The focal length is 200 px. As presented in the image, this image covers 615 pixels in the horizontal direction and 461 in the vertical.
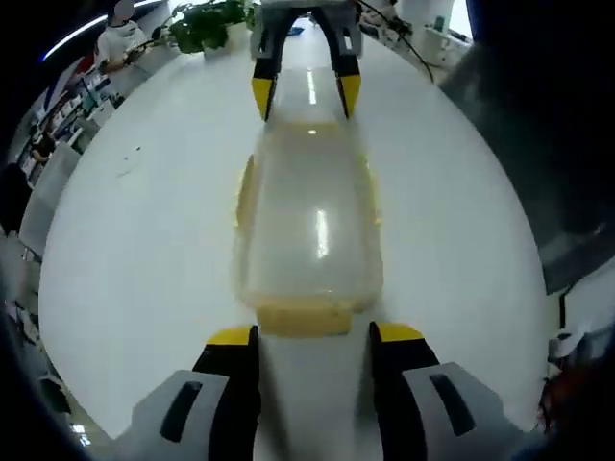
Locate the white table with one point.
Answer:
(125, 240)

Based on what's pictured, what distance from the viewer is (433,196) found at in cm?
17.0

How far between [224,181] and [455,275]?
0.229 m

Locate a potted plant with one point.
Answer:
(207, 21)

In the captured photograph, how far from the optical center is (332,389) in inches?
4.24

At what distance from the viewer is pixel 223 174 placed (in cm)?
19.0

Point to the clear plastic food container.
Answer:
[309, 223]

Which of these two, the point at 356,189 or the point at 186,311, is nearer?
the point at 186,311

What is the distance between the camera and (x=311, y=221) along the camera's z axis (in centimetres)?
16.1

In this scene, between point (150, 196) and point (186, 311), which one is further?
point (150, 196)

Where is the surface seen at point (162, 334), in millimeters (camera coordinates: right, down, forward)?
(-130, 90, 122)

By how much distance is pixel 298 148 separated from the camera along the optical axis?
198mm

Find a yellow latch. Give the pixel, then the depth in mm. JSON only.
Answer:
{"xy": [303, 316], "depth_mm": 130}

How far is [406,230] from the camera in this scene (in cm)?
15.6

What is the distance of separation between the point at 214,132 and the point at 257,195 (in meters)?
0.140

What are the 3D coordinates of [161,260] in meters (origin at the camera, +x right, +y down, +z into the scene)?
(-0.143, 0.029, 0.152)

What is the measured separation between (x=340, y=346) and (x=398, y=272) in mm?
68

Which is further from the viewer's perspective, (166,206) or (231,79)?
(231,79)

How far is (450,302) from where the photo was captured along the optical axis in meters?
0.128

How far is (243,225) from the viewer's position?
0.533 feet

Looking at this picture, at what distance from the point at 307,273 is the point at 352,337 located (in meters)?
0.056
